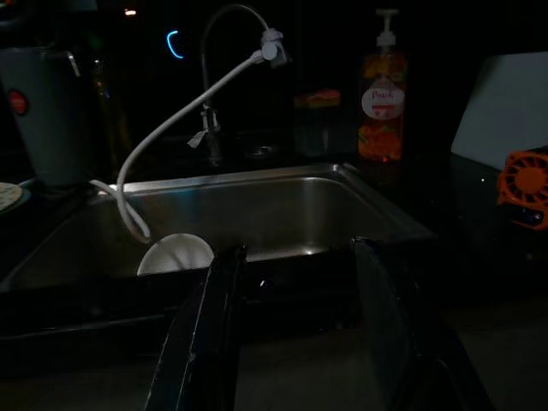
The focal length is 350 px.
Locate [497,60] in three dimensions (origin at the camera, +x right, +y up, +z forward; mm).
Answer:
(410, 251, 635)

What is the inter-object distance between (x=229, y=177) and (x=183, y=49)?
273 mm

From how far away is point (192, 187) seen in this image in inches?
27.47

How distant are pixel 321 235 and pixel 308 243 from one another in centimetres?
4.4

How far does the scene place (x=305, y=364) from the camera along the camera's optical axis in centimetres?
36.1

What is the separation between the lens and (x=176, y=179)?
0.711 metres

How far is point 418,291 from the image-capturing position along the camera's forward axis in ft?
0.262

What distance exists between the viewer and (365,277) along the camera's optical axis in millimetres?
99

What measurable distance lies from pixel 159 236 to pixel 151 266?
0.067m

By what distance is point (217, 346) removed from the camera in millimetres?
67

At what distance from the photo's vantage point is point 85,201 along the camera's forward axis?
2.116ft

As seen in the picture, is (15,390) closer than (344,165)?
Yes

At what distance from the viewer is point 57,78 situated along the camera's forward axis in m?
0.592

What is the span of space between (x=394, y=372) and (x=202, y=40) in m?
0.685

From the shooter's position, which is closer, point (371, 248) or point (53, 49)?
point (371, 248)

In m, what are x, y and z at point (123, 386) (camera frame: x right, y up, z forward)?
(-0.143, -0.181, 0.334)

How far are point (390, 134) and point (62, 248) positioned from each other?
592mm

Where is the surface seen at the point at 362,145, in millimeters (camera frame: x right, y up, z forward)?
(177, 103, 686)

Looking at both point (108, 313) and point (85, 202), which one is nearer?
point (108, 313)

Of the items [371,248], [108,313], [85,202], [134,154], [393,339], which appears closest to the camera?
[393,339]

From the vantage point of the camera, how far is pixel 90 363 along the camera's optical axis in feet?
0.980

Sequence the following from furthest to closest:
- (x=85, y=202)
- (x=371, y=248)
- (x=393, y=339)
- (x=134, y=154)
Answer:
1. (x=85, y=202)
2. (x=134, y=154)
3. (x=371, y=248)
4. (x=393, y=339)

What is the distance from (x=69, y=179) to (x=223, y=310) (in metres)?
0.683
